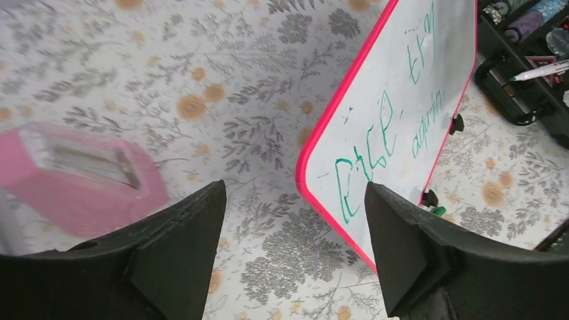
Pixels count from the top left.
Lateral offset direction of the marker at [559, 67] relative to the TCP: left or right?
[a] left
[b] right
-> b
How far is the marker at [559, 67] in front of your fingers, counting only the gripper's forward direction?
[a] 0.406 meters
[b] 0.189 meters
-> b
